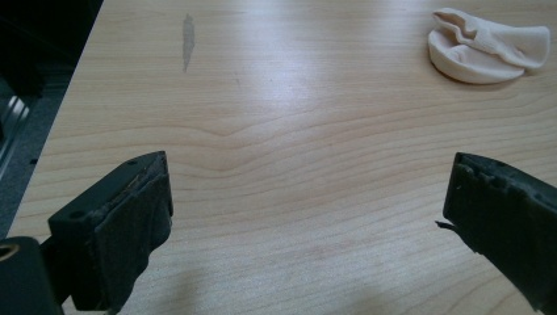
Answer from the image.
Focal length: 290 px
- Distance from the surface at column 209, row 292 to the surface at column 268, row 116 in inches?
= 4.0
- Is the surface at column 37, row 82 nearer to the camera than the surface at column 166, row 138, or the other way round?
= surface at column 166, row 138
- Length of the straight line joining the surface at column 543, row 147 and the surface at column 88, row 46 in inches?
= 12.4
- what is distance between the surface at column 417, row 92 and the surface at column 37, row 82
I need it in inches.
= 54.1
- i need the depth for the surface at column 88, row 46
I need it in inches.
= 8.1
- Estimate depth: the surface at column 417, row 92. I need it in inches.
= 8.0
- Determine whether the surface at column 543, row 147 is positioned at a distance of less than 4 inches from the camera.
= no
